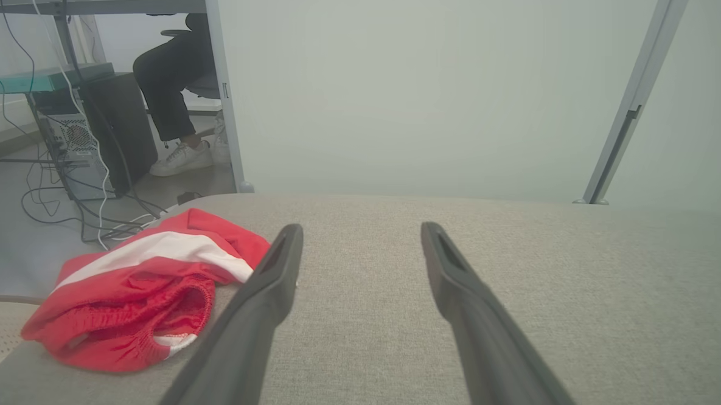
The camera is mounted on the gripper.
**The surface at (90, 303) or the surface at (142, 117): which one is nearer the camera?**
surface at (90, 303)

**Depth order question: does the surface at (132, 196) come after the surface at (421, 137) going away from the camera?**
Yes

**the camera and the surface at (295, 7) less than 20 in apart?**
No

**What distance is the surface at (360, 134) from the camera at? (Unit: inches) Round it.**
30

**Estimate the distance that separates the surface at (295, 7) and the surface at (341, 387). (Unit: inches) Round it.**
28

